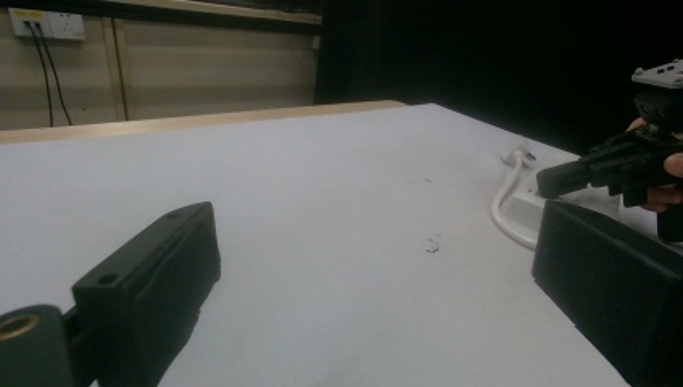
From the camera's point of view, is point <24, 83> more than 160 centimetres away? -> Nope.
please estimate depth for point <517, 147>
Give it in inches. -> 18.8 inches.
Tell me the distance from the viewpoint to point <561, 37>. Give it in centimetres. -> 72.5 centimetres.
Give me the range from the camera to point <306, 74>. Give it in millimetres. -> 1740 millimetres.
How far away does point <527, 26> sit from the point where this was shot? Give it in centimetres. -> 77.5 centimetres.
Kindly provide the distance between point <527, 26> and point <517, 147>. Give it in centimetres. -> 46.3 centimetres.
